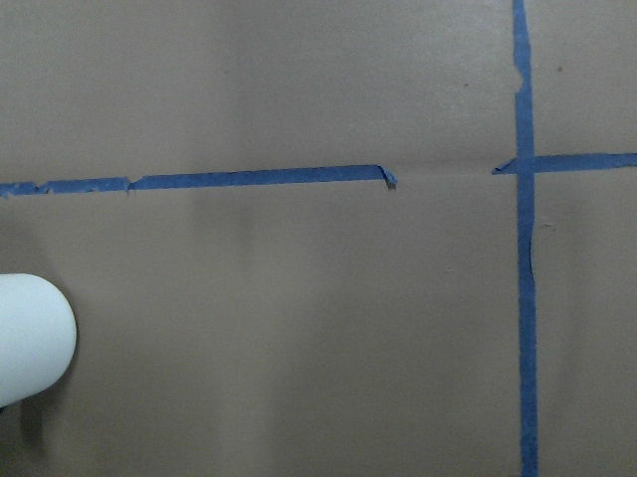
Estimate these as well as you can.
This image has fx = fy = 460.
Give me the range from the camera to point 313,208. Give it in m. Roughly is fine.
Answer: The camera is 0.31 m from point 313,208.
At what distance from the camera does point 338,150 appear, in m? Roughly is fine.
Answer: Approximately 0.30 m.
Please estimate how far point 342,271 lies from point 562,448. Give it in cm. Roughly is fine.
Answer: About 17 cm apart.
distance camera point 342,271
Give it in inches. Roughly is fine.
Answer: 12 in or so.
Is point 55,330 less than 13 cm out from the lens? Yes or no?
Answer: No
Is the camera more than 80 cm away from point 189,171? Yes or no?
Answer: No
